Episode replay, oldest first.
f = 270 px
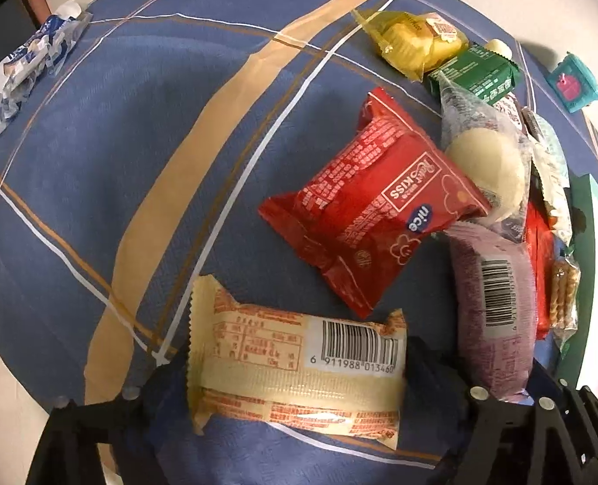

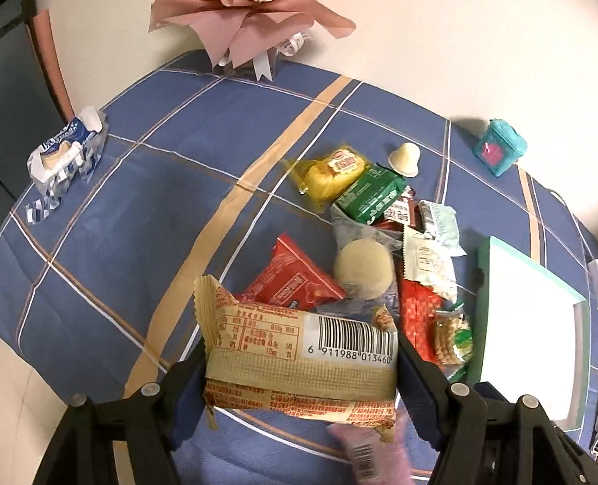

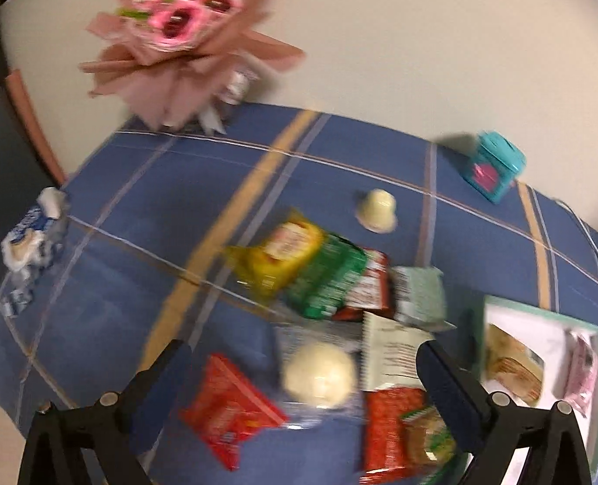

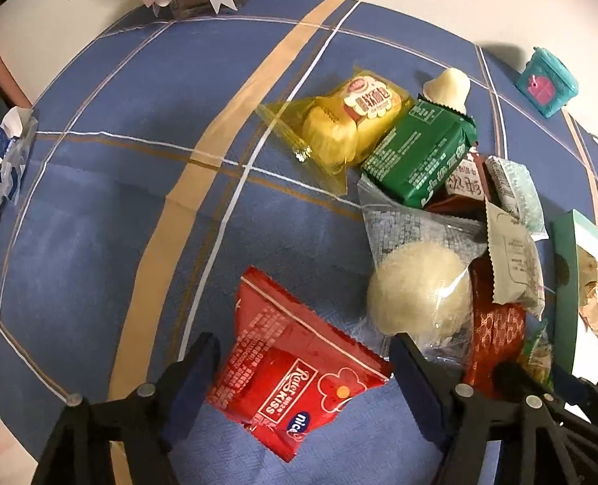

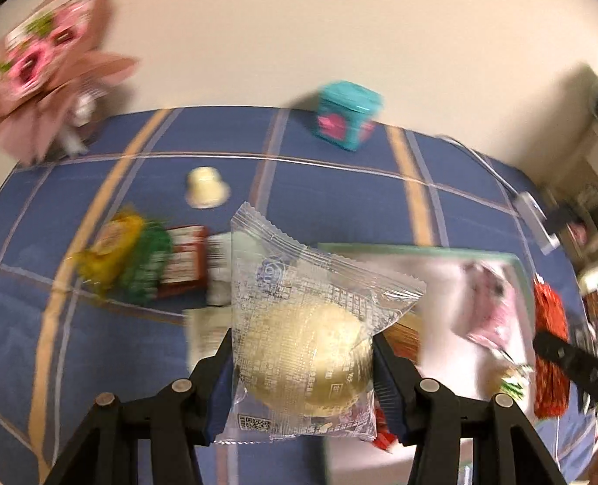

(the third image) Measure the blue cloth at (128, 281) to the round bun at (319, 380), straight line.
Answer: The estimated distance from the round bun at (319, 380) to the blue cloth at (128, 281) is 237 millimeters.
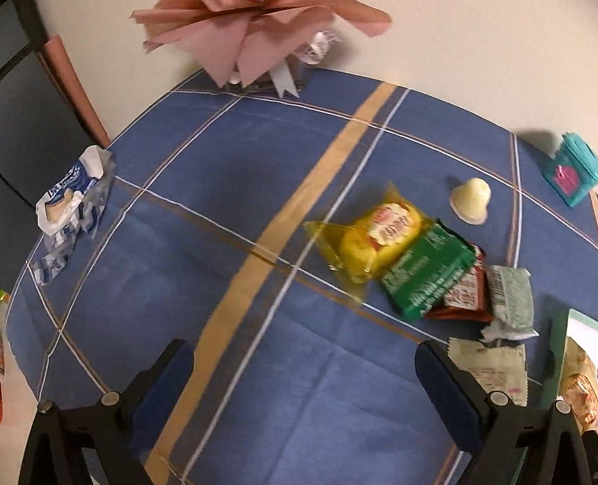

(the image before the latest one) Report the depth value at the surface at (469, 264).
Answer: The surface at (469, 264) sits 291 millimeters from the camera.
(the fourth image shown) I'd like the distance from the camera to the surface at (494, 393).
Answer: Looking through the camera, the surface at (494, 393) is about 118 millimeters away.
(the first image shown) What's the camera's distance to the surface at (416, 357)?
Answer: The range from the camera to the surface at (416, 357) is 91 millimeters.
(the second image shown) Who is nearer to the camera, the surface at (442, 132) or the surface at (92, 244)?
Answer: Checking the surface at (442, 132) against the surface at (92, 244), the one with less depth is the surface at (92, 244).
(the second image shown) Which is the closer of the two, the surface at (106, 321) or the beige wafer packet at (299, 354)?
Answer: Comparing the surface at (106, 321) with the beige wafer packet at (299, 354), the nearer to the camera is the beige wafer packet at (299, 354).
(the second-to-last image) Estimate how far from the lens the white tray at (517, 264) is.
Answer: From where the picture was taken, the white tray at (517, 264) is about 281 millimeters away.
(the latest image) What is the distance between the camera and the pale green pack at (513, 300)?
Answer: From the lens, the pale green pack at (513, 300) is about 173 millimeters away.
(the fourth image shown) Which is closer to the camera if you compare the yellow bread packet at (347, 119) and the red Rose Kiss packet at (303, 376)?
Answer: Out of the yellow bread packet at (347, 119) and the red Rose Kiss packet at (303, 376), closest to the camera is the red Rose Kiss packet.
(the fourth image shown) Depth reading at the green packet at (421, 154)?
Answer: The camera sees the green packet at (421, 154) at a depth of 138 millimeters.
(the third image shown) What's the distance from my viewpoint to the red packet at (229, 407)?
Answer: The camera is separated from the red packet at (229, 407) by 158 millimeters.
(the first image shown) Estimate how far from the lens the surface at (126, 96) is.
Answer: Seen from the camera, the surface at (126, 96) lies at a depth of 139 millimeters.
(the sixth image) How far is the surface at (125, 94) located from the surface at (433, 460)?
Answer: The straight-line distance between the surface at (125, 94) and the surface at (433, 460) is 1208 millimeters.
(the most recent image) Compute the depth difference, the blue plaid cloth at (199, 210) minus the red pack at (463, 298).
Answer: Along the depth axis, the blue plaid cloth at (199, 210) lies beyond the red pack at (463, 298) by 94 millimeters.
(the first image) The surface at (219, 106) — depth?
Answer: The z-distance from the camera to the surface at (219, 106) is 141 millimeters.
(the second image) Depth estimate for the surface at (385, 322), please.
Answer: The depth of the surface at (385, 322) is 107 millimeters.
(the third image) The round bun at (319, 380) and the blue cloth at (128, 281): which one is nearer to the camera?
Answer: In the comparison between the round bun at (319, 380) and the blue cloth at (128, 281), the closer to the camera is the round bun.
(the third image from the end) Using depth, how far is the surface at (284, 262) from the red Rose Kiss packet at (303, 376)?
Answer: Measured in 3D, the distance from the surface at (284, 262) to the red Rose Kiss packet at (303, 376) is 72 millimeters.
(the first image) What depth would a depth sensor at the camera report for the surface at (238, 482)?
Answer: The surface at (238, 482) lies at roughly 96 millimeters from the camera.
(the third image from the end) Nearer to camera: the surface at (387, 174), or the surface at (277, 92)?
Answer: Between the surface at (387, 174) and the surface at (277, 92), the one that comes first in depth is the surface at (387, 174).
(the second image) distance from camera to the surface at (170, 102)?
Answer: The distance from the camera to the surface at (170, 102) is 393 millimeters.
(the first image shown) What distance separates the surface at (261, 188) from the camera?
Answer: The surface at (261, 188) is at a depth of 132 millimeters.
